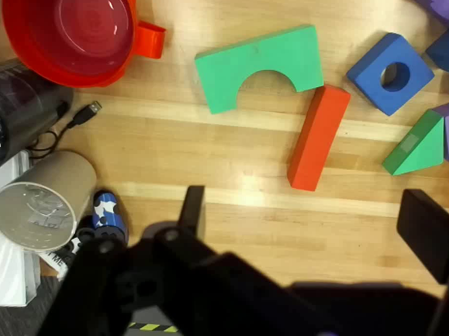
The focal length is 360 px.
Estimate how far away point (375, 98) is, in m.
0.461
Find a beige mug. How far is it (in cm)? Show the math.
Position in the image: (38, 204)
Opposite edges: (26, 172), (72, 236)
Span in the image = √((72 - 26)² + (236 - 172)²) = 79 px
Actual span ≈ 9.4 cm
Distance = focal length · actual span / span in the image = 360 · 9.4 / 79 = 42.8 cm
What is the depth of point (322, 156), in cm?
49.2
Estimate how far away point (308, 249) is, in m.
0.604
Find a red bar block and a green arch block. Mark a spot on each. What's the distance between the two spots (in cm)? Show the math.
Red bar block: pixel (331, 98), depth ≈ 45.9 cm
Green arch block: pixel (282, 52), depth ≈ 43.2 cm
Offset in the image plane ≈ 8.4 cm
Depth offset = 45.9 - 43.2 = 2.7 cm
Total distance = √(offset in the image plane² + depth offset²) = √(8.4² + 2.7²) = 8.8 cm
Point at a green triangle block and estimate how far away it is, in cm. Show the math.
Position in the image: (415, 155)
Opposite edges: (402, 173), (444, 125)
Span in the image = √((444 - 402)² + (173 - 125)²) = 64 px
Actual span ≈ 8.5 cm
Distance = focal length · actual span / span in the image = 360 · 8.5 / 64 = 47.8 cm
